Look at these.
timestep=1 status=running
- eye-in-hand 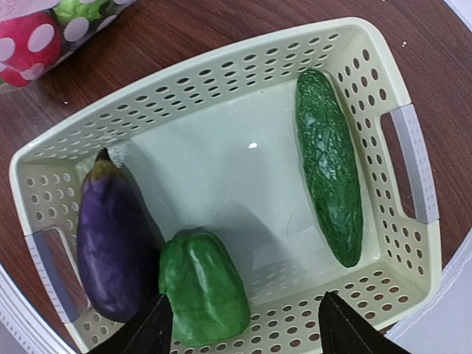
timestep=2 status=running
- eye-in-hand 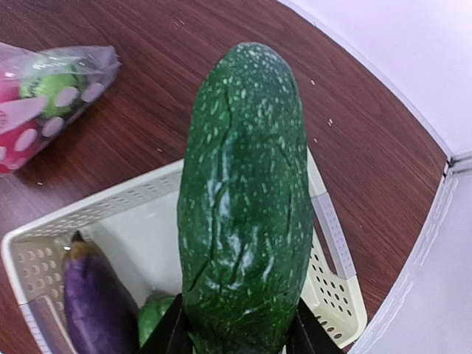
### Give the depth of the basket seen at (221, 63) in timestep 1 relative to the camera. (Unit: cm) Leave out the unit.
13.8

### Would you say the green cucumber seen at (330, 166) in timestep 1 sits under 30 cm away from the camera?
yep

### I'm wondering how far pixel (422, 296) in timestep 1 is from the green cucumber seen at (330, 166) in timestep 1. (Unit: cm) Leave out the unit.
12.4

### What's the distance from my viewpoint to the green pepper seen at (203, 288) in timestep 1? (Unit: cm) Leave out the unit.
15.8

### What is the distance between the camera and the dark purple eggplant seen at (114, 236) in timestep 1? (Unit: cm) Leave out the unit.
16.5

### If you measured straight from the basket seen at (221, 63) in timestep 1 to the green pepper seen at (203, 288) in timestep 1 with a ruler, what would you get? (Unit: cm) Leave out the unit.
14.5

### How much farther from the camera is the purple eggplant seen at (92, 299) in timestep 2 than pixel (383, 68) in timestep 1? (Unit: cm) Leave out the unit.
5.1

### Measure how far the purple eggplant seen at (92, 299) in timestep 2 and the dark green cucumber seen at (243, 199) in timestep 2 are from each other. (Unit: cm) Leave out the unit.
21.1

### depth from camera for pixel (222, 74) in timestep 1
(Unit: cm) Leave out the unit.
15.4

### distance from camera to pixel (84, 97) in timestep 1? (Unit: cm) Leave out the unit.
22.1

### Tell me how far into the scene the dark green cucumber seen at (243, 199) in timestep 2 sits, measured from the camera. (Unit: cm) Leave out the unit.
5.8

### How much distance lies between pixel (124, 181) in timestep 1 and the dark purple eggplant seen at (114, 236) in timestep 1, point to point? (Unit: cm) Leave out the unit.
4.7

